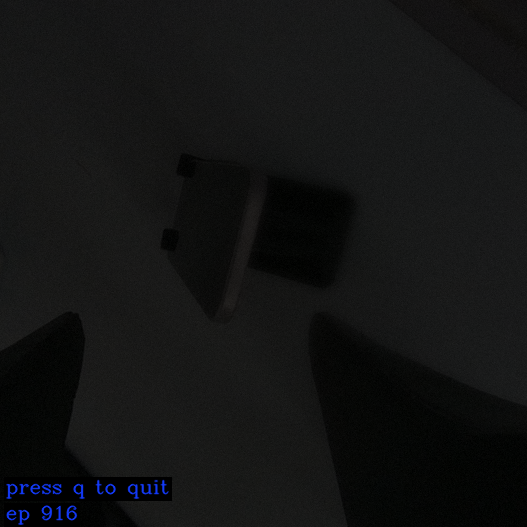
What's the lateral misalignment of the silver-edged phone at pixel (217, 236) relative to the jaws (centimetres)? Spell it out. Right: one centimetre.
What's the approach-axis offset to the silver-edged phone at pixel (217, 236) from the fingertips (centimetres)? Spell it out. Eight centimetres.
